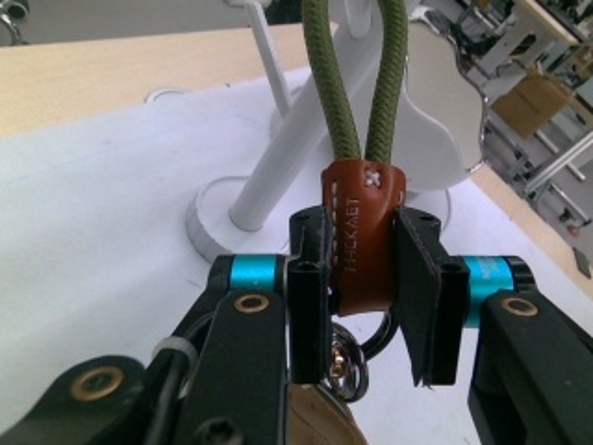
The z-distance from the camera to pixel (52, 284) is 6.8 inches.
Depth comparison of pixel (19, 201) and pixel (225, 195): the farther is pixel (225, 195).
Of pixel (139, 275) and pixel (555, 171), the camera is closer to pixel (139, 275).
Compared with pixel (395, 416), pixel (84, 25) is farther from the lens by 41.3 inches.
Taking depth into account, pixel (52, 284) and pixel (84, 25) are 53.8 inches apart.
